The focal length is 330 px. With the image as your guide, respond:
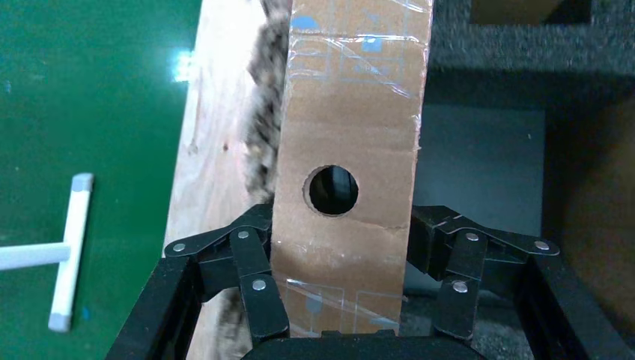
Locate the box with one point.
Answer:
(347, 112)

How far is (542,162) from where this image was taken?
0.38 m
